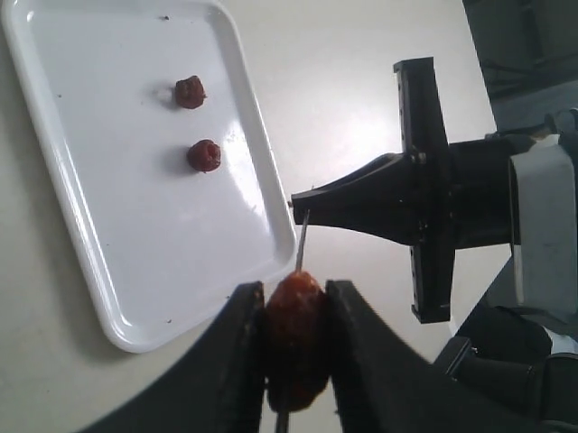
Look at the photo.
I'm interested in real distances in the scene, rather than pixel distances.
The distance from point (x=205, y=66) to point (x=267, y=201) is 5.3 inches.
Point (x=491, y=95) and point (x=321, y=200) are 91.5 inches apart.
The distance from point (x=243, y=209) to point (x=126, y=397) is 6.8 inches.
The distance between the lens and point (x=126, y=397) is 12.1 inches.
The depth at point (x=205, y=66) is 15.5 inches.
